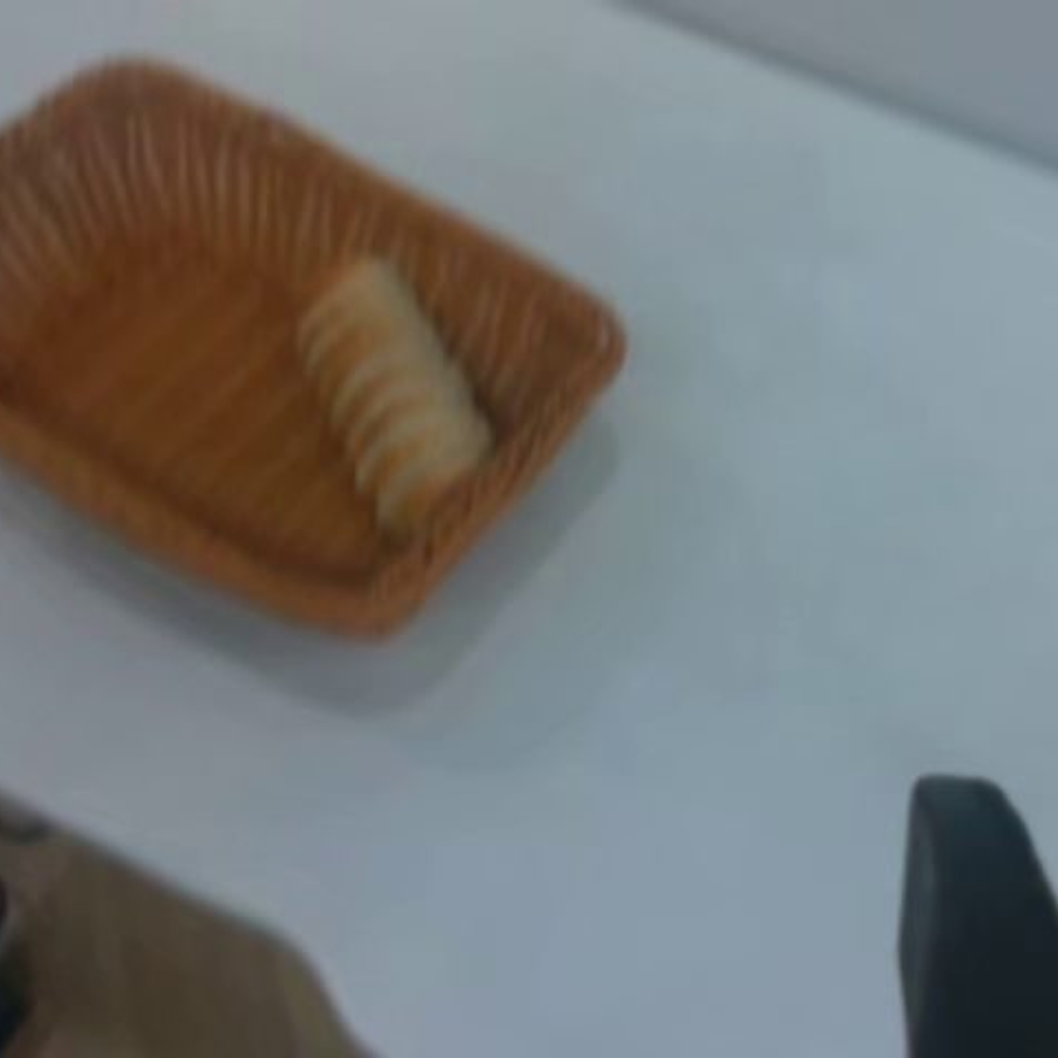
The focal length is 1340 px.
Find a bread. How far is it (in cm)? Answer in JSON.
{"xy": [408, 424], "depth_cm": 56.6}
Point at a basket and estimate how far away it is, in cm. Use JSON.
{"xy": [135, 243], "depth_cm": 65.9}
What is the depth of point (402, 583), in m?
0.50
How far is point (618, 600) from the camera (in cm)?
61.0
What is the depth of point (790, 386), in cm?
67.9
